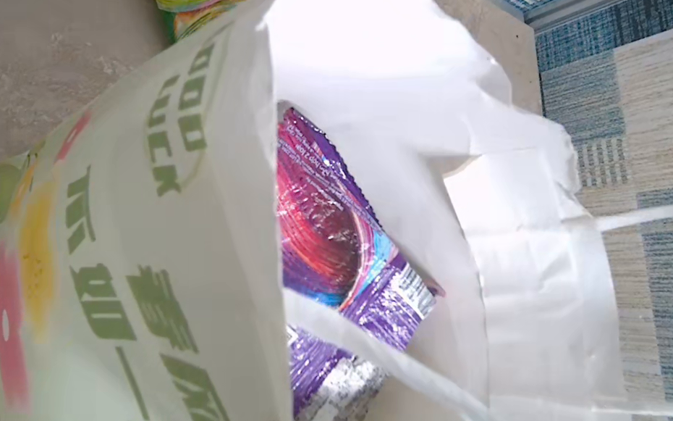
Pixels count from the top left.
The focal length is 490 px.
1. What is the distance between the camera and the point at (301, 183)? Use millimeters.
197 mm
2. For this image, determine the depth of the point at (391, 309). Use millimeters.
227 mm
3. What's the depth of the point at (640, 4) in this frame? Use millimeters.
789 mm
4. Depth-wise, the point at (327, 155) or the point at (578, 64): which comes first?
the point at (327, 155)
5. In this picture, how far from the camera is the point at (666, 140)? Use millimeters.
764 mm
